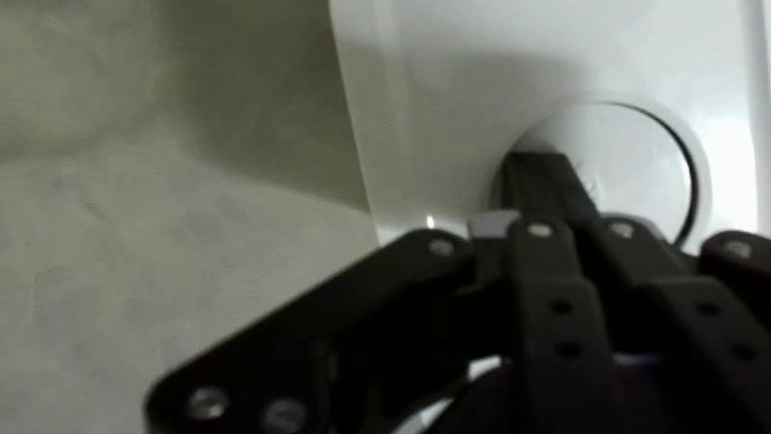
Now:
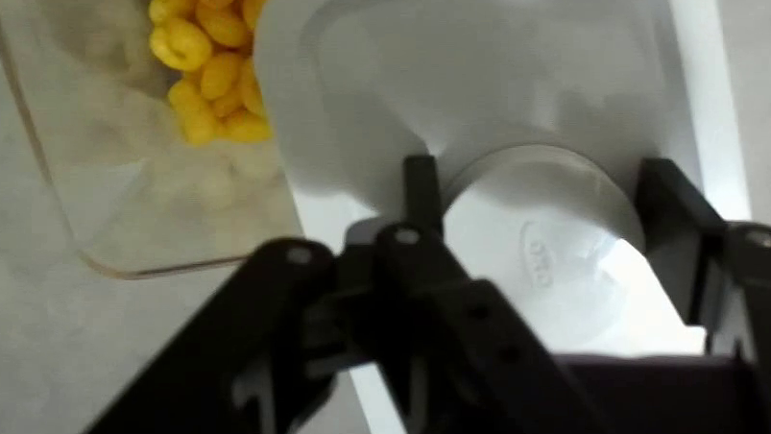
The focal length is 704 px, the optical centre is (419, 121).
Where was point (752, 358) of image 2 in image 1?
on the gripper
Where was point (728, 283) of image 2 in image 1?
on the gripper
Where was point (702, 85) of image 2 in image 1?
moved
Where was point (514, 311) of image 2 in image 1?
on the gripper
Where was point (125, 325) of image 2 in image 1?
out of view
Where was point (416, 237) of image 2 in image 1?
on the gripper
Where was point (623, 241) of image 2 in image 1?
moved
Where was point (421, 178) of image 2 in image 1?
on the gripper
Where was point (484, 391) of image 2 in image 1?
on the gripper
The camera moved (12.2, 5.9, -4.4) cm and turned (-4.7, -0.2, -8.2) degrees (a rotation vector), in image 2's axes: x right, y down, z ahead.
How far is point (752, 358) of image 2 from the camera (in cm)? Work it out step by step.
In image 1: it moves with the camera, so can't triangulate
Depth ≈ 8.9 cm
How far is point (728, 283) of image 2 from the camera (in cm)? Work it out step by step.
In image 1: it moves with the camera, so can't triangulate
Depth ≈ 11.3 cm
